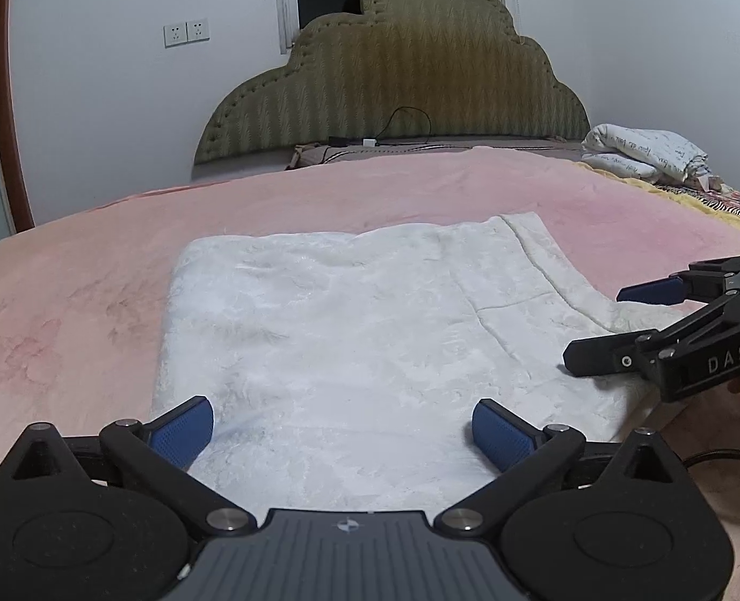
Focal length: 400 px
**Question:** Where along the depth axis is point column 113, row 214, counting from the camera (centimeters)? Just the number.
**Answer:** 56.6

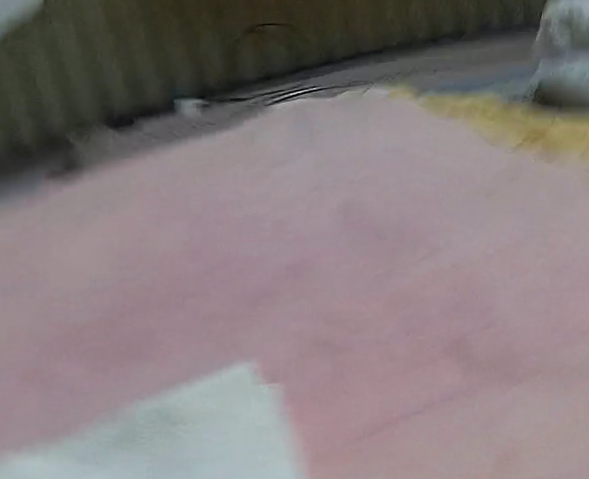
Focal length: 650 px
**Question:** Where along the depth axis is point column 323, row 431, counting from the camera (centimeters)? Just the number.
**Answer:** 28.2

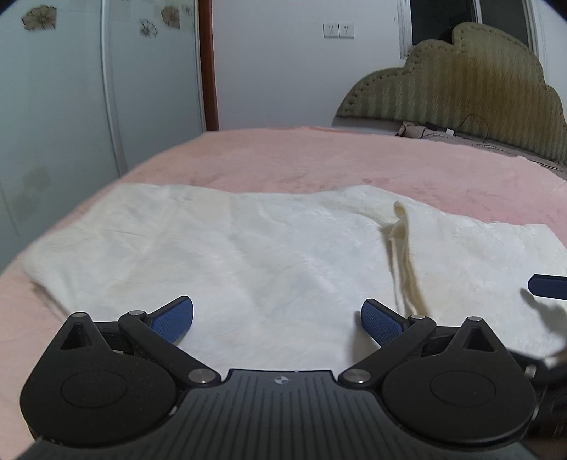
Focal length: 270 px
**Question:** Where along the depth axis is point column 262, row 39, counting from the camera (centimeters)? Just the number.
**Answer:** 126.5

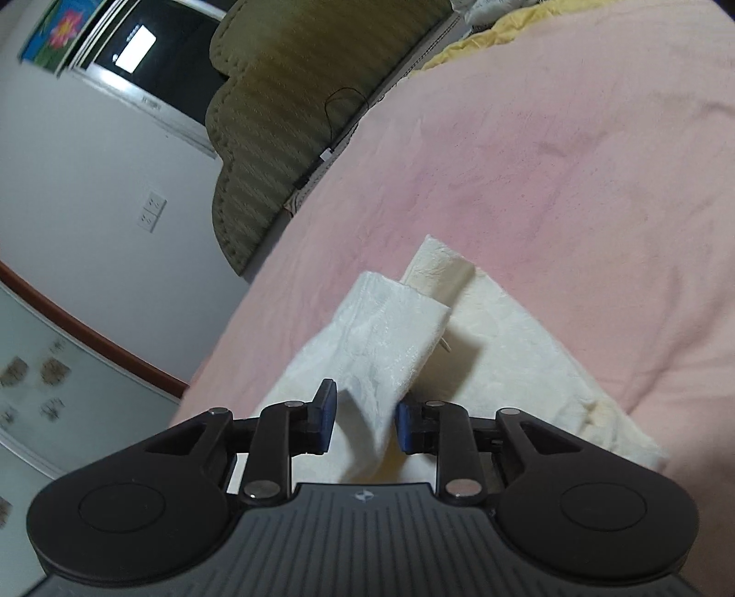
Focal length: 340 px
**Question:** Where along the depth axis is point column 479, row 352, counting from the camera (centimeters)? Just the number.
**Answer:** 15.6

